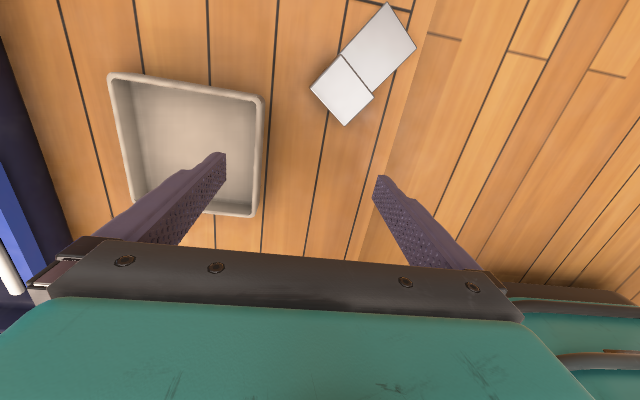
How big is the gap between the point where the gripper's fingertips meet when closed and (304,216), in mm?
111

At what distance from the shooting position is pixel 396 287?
0.243 ft

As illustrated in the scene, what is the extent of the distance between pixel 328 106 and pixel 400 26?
0.098 meters

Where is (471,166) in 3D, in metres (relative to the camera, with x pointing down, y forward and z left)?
(-0.050, 0.358, -0.228)

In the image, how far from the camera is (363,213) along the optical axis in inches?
12.33

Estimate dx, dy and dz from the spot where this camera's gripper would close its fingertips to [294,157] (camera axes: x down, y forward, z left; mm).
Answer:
(-29, 66, 15)

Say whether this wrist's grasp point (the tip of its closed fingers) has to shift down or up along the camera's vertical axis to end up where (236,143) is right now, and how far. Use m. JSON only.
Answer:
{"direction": "up", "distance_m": 0.041}

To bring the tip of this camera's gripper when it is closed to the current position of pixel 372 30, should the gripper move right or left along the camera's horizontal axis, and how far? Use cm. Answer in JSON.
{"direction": "right", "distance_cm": 6.3}

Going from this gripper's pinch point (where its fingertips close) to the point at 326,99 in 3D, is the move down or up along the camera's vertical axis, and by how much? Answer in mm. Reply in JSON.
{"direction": "up", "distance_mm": 74}

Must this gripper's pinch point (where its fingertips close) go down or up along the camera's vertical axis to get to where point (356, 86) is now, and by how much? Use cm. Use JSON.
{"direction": "up", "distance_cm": 8.5}

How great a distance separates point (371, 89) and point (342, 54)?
0.044 meters

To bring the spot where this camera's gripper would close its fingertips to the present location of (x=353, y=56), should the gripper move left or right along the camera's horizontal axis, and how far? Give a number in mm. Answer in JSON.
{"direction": "right", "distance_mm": 47}

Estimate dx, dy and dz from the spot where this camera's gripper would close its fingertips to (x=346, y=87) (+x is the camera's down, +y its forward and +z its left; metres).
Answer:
(-0.084, 0.013, -0.039)

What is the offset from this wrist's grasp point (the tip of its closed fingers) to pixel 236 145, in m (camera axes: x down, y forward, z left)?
(-0.039, 0.052, 0.076)

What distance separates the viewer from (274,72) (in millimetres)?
233

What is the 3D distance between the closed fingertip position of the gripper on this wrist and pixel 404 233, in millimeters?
97

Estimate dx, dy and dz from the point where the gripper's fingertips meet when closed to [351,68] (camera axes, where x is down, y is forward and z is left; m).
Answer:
(-0.098, 0.006, -0.043)

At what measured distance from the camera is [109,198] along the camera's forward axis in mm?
281

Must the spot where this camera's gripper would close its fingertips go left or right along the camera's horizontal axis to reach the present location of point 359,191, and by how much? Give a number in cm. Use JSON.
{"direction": "right", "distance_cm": 6.4}
